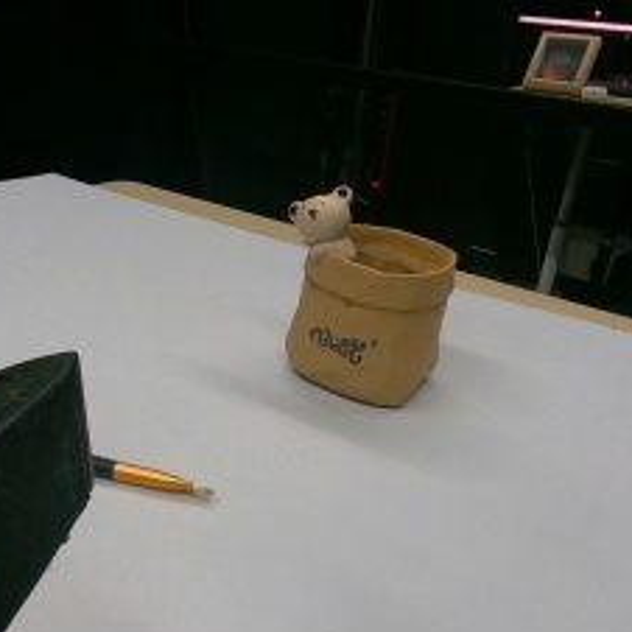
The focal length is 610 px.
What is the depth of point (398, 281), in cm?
28.7
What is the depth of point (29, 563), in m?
0.07
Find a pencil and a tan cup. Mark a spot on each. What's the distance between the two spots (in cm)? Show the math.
Pencil: pixel (110, 468), depth ≈ 25.2 cm
Tan cup: pixel (364, 328), depth ≈ 30.2 cm
Gap in the image plane ≈ 12.3 cm
Depth gap = 30.2 - 25.2 = 5.0 cm
Straight-line distance = √(gap in the image plane² + depth gap²) = √(12.3² + 5.0²) = 13.3 cm
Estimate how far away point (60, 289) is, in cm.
41.9
